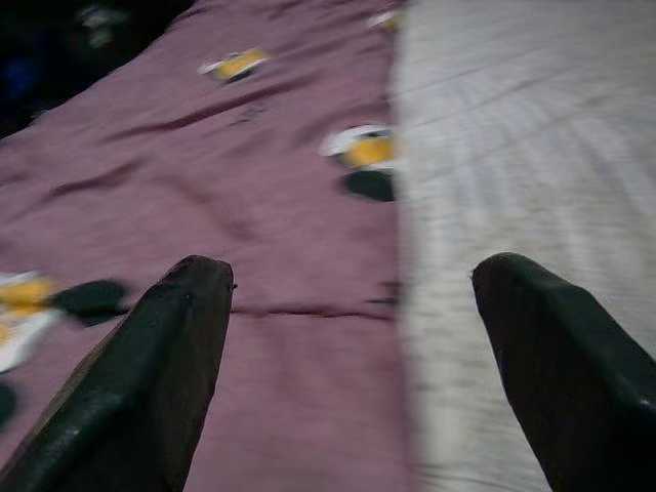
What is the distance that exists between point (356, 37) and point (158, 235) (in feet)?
1.603

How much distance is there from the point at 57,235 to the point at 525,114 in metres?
0.468

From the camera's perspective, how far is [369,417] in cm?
17.1

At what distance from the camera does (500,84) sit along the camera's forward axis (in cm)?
54.2

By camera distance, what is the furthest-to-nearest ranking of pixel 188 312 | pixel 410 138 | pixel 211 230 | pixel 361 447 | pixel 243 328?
pixel 410 138 > pixel 211 230 > pixel 243 328 > pixel 361 447 > pixel 188 312

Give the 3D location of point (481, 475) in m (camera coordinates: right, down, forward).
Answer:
(0.067, 0.103, 0.182)

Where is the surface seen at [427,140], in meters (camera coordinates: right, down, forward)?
(0.102, -0.101, 0.425)

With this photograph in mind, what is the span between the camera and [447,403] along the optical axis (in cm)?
20.7

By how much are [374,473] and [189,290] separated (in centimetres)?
11.8

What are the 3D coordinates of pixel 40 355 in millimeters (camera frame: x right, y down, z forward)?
(-139, 56, 202)

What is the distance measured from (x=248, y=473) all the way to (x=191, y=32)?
0.767m

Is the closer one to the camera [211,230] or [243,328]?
[243,328]

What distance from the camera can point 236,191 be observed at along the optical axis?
1.009ft

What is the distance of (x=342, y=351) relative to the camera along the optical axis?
0.199m

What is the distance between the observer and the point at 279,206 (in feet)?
0.968

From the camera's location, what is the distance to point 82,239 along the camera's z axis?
274mm

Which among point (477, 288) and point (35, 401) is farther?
point (35, 401)

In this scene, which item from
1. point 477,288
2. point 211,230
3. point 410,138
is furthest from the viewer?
point 410,138

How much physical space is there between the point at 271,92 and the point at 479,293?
42.5 centimetres

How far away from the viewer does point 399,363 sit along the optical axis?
0.194m

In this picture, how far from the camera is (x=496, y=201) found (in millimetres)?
341

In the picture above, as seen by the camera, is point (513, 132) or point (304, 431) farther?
point (513, 132)

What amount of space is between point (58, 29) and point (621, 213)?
1095mm
